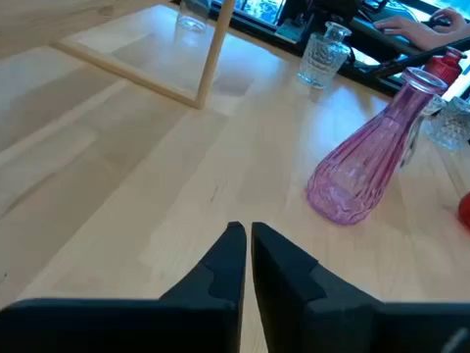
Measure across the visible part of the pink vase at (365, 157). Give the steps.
Actual size ≈ 15.1 cm
Edge pixels: (326, 217), (423, 71)
Size in pixels = √((423 − 326)² + (217 − 71)²) = 175 px
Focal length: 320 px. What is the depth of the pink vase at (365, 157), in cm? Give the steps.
Depth = focal length × actual size / size in pixels = 320 × 15.1 / 175 = 27.6 cm
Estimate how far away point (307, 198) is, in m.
0.331
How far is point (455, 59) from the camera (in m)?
0.504
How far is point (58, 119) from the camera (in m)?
0.302
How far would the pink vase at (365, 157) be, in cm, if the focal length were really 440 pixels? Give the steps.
Depth = focal length × actual size / size in pixels = 440 × 15.1 / 175 = 38.0 cm
